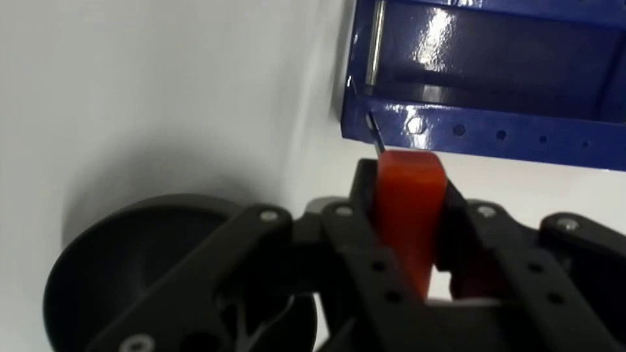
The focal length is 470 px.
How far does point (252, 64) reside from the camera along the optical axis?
29.5cm

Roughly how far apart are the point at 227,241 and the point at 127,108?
228 mm

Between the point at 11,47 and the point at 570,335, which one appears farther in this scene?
the point at 11,47

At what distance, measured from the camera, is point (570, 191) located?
1.059ft

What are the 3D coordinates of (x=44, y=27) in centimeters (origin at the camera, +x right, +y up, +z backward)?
(-16.6, 9.2, -29.1)

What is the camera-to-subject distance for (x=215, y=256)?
105mm

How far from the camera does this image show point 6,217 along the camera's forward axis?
0.335 metres

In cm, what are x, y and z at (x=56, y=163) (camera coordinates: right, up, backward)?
(-17.3, 0.8, -32.1)

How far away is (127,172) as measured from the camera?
322 millimetres

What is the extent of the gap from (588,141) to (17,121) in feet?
1.145

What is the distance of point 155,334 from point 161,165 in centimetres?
25.2

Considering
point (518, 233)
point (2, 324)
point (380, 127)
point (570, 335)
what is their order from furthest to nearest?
point (2, 324), point (380, 127), point (518, 233), point (570, 335)

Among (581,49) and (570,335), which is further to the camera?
(581,49)

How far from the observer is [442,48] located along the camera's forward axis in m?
0.280

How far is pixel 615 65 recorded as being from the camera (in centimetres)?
28.2

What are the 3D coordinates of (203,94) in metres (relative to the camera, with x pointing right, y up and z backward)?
(-0.070, 0.052, -0.303)

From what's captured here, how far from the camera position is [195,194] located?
31.8 cm

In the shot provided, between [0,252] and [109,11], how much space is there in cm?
19.4

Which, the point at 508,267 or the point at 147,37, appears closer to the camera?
the point at 508,267

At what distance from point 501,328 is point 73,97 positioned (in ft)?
0.978

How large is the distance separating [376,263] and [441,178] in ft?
0.168

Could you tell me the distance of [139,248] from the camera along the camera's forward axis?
32.1 centimetres

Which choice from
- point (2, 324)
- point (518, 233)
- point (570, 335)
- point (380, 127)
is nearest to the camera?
point (570, 335)
